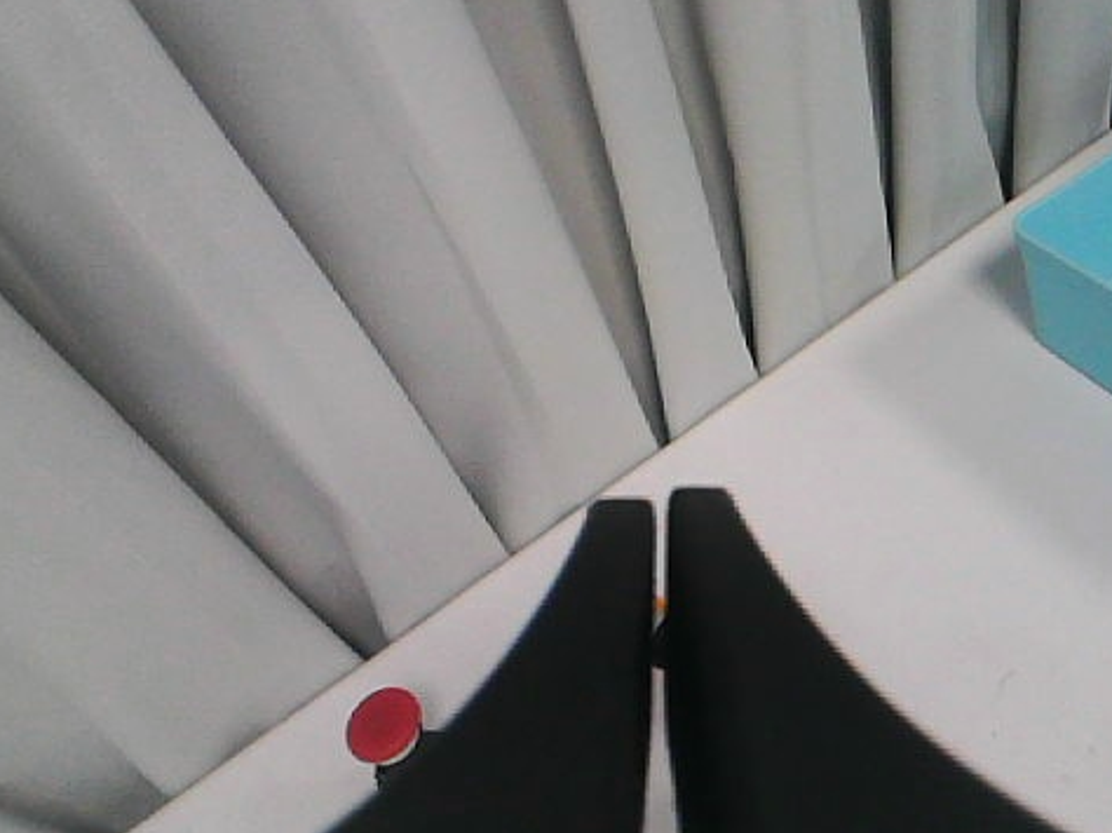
> From this photo, how wide is the red cap near [385, 726]?
A) 37 millimetres B) 60 millimetres C) 96 millimetres D) 155 millimetres
A
> Estimate the camera's range to the red cap near [385, 726].
A) 568 millimetres B) 104 millimetres C) 323 millimetres D) 183 millimetres
A
